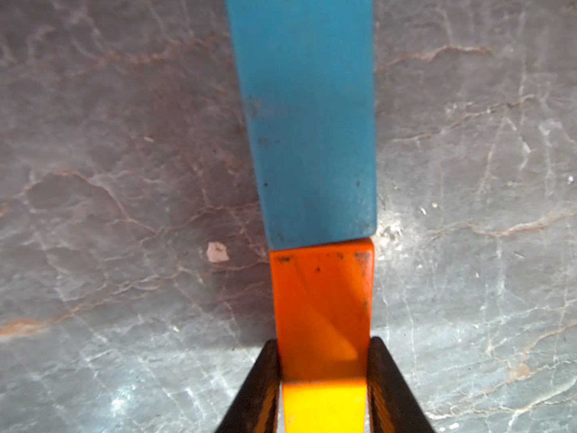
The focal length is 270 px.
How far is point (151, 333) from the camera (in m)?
0.094
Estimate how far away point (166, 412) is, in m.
0.108
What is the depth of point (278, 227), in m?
0.070
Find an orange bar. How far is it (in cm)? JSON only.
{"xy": [322, 277], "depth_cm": 7.5}
